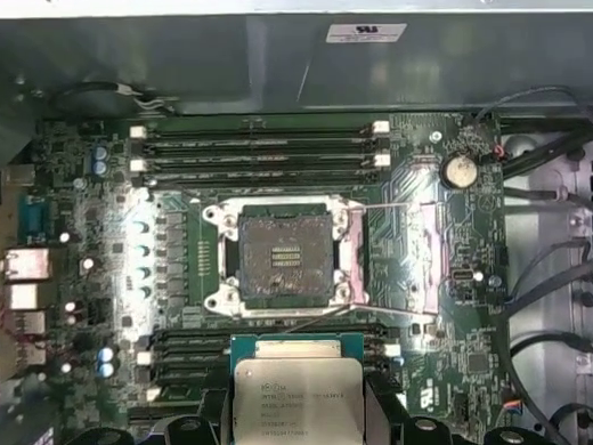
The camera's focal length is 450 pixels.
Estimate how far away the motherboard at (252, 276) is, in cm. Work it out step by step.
Real size ≈ 28.6 cm
Edges: (45, 276), (505, 276)
Size in pixels = 505 - 45 = 460 px
Depth = focal length · real size / size in pixels = 450 · 28.6 / 460 = 28.0 cm
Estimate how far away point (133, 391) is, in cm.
28.4
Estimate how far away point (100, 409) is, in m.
0.283
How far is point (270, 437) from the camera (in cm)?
14.8
